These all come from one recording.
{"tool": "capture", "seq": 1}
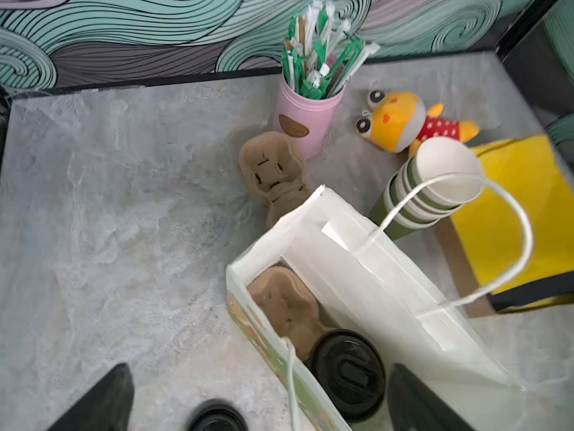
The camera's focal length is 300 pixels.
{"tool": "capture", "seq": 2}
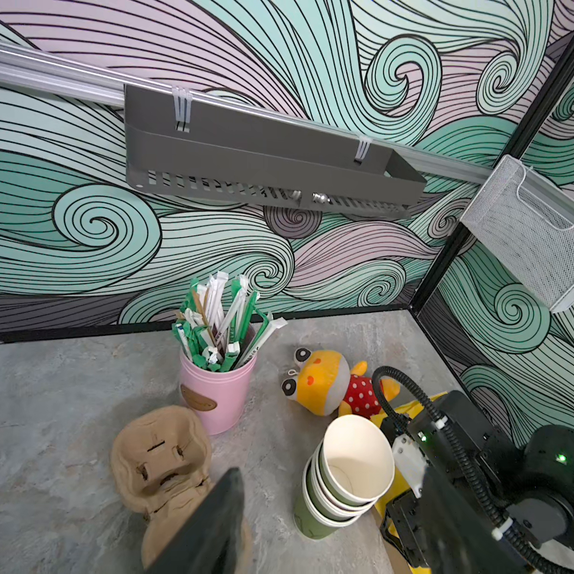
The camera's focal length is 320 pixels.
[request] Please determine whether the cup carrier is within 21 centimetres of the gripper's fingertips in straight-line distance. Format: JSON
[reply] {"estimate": false}
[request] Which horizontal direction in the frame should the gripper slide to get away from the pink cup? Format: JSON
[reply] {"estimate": "right"}
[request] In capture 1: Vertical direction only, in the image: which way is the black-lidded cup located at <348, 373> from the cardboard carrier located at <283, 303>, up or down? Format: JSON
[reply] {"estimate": "down"}
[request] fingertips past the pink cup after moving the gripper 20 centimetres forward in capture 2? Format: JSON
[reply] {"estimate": false}
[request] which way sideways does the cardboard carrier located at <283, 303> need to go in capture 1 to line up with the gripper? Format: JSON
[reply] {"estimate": "left"}
